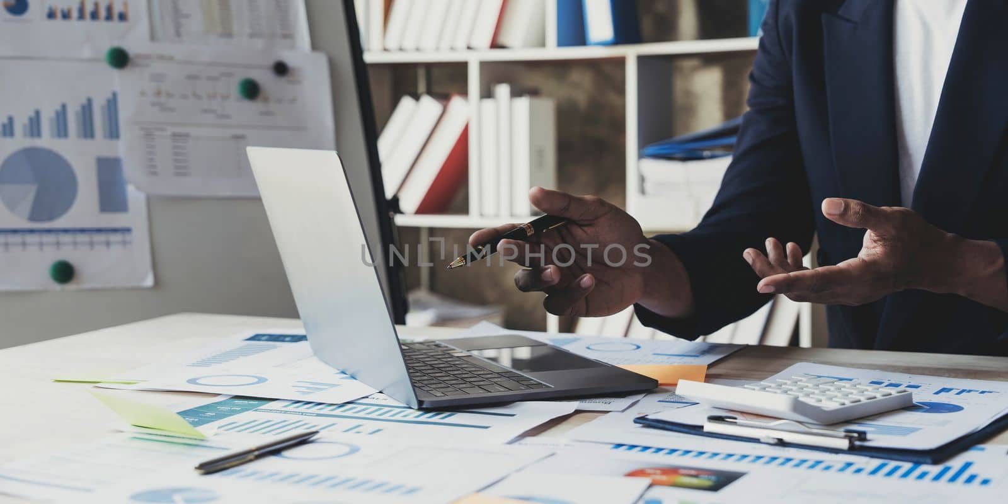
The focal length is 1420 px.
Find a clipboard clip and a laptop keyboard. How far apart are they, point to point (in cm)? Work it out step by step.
Clipboard clip: pixel (784, 433), depth ~ 96.9 cm
Laptop keyboard: pixel (458, 372), depth ~ 117.2 cm
Offset across the image ~ 23.0 cm
Depth offset = 117.2 - 96.9 = 20.3 cm
Total distance = sqrt(offset across the image**2 + depth offset**2) = sqrt(23.0**2 + 20.3**2) = 30.7 cm
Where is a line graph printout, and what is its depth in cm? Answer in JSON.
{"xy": [378, 418], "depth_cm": 106.0}
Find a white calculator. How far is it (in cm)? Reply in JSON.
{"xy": [801, 398], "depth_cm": 100.5}
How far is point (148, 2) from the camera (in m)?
1.728
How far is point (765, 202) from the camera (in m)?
1.584
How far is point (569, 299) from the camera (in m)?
1.260
